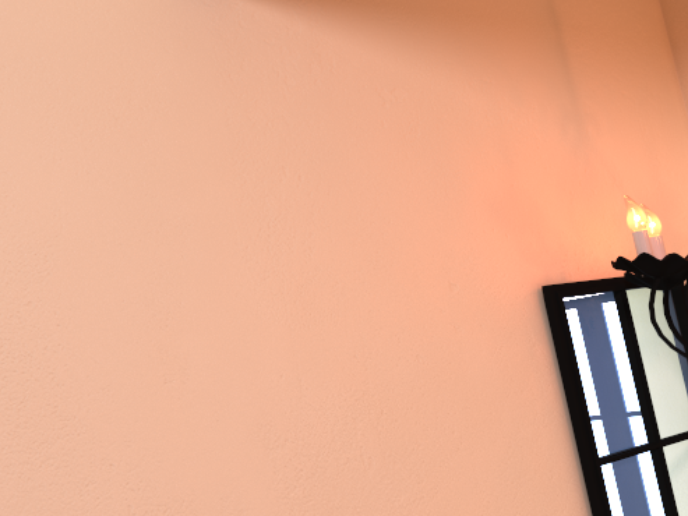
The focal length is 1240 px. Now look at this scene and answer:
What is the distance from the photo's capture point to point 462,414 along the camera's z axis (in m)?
1.98

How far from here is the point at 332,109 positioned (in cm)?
193

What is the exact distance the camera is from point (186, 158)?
171 cm

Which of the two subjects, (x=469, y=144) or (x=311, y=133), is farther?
(x=469, y=144)

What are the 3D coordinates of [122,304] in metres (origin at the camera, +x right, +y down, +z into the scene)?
(-0.28, 0.06, 1.58)

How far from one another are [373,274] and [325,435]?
10.8 inches

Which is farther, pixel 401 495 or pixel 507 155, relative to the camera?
pixel 507 155

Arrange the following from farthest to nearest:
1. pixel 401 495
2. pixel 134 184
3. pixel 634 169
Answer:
pixel 634 169 → pixel 401 495 → pixel 134 184

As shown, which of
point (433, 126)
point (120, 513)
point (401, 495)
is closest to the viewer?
point (120, 513)

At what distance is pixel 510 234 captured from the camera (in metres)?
2.16

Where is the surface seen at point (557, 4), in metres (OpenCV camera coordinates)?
(0.43, -0.50, 2.44)

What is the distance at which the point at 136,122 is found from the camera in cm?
166

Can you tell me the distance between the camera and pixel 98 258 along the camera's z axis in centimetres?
157

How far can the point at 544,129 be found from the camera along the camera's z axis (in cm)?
230

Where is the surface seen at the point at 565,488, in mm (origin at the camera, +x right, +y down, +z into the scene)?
(380, 394, 2118)

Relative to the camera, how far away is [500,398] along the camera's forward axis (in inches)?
80.6

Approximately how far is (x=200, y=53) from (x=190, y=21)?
49 millimetres

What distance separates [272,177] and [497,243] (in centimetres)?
50

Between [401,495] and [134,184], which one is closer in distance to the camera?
[134,184]

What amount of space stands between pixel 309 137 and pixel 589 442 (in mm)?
747

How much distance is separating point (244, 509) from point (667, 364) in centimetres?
107

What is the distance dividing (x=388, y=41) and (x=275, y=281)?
52cm

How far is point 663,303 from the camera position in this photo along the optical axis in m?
2.26
